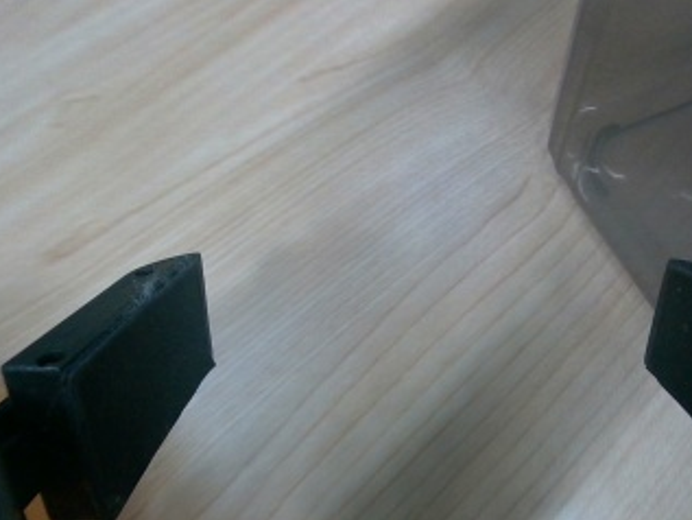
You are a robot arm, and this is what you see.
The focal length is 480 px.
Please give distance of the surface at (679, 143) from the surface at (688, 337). 12.8 centimetres
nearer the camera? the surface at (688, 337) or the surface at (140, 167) the surface at (688, 337)
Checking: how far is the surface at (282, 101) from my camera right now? 19.6 centimetres
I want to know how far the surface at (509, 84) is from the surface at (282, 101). 9.3 centimetres
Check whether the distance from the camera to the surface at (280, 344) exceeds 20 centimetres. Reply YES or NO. NO
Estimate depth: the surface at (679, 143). 16.6 centimetres
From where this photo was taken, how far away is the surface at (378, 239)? 16.5 centimetres
